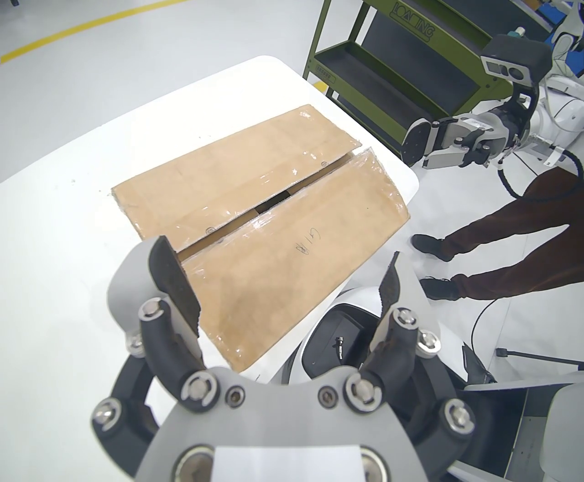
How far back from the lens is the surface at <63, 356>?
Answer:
300 millimetres
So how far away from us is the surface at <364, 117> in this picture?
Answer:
1327 millimetres
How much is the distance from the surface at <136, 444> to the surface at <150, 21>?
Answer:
2485 millimetres
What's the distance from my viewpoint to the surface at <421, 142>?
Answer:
298 millimetres
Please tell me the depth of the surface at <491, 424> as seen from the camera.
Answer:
450 millimetres
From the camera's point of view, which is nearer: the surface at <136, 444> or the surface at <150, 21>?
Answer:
The surface at <136, 444>
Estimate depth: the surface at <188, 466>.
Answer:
49 millimetres
